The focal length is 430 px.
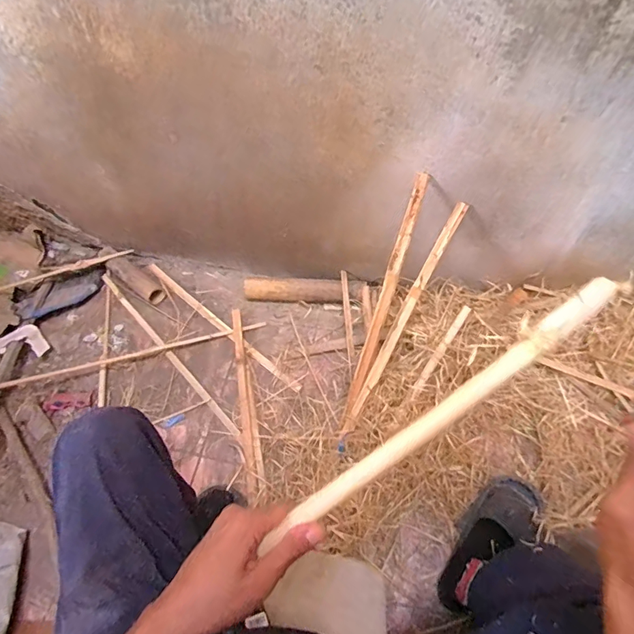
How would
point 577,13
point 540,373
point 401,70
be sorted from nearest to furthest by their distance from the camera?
point 577,13 → point 401,70 → point 540,373

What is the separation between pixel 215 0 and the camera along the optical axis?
2.251ft

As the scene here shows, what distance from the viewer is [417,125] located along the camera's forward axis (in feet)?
2.616

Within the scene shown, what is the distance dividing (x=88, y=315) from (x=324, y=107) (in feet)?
2.902

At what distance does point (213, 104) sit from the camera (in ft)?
2.781

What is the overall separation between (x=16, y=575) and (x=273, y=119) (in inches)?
41.24

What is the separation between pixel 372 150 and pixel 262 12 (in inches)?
11.88

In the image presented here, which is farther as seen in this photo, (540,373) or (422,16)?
(540,373)

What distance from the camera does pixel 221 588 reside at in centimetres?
34.4

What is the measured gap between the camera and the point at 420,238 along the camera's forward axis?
0.991 meters

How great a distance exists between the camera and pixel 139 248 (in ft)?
4.378

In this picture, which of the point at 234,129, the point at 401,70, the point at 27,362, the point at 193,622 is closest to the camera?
the point at 193,622

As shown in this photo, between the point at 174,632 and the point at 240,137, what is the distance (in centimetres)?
83.9

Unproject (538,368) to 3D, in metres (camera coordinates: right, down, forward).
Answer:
(0.526, 0.122, 1.028)

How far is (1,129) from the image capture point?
39.59 inches

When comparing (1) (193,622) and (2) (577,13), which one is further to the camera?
(2) (577,13)

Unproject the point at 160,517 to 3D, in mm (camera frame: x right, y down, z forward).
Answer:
(-204, 262, 563)

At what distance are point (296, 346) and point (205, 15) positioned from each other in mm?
747

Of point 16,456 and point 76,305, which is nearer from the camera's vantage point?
point 16,456

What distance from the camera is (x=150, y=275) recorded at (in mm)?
1303

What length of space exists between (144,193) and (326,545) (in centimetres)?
93.3

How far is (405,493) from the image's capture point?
897mm

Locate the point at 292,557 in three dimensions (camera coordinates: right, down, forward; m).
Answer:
(-0.021, 0.202, 0.362)
